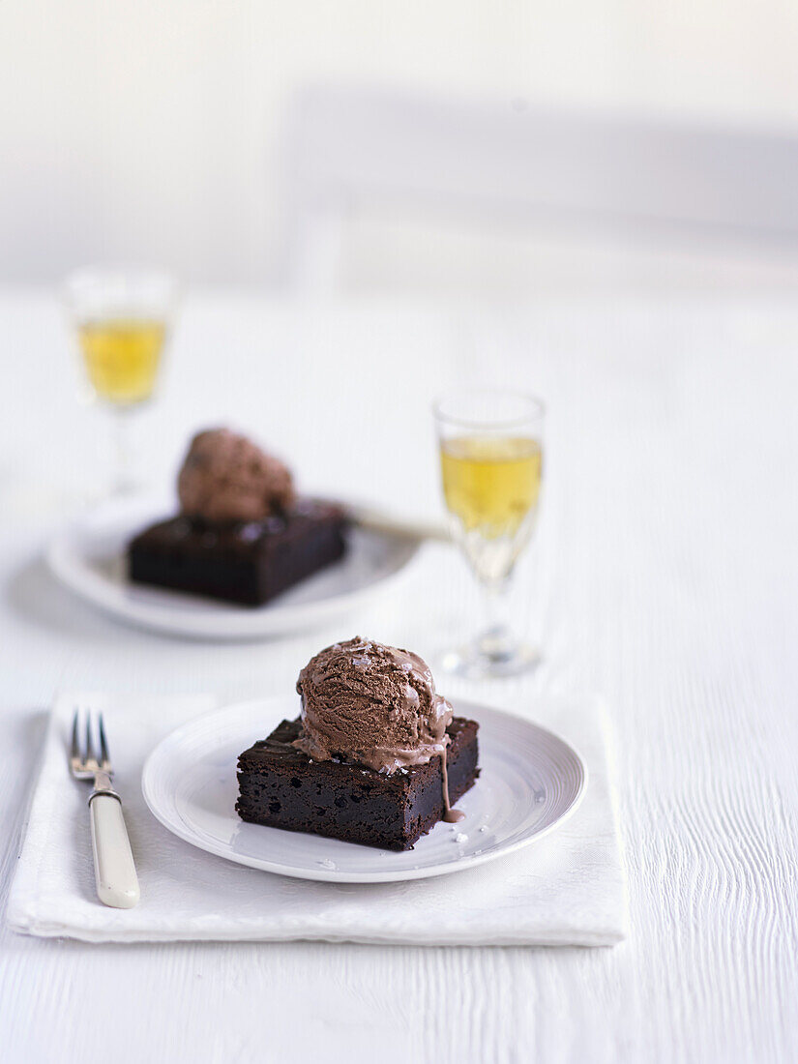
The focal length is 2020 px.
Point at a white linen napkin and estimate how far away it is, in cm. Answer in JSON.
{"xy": [309, 910], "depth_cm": 70.8}
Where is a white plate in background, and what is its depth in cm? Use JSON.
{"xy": [211, 616], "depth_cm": 95.2}
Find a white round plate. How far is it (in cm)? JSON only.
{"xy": [483, 836], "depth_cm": 74.9}
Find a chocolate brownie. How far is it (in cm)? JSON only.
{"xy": [350, 789], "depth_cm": 74.6}
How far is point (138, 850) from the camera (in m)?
0.745
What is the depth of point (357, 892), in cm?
72.2
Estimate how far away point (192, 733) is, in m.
0.807
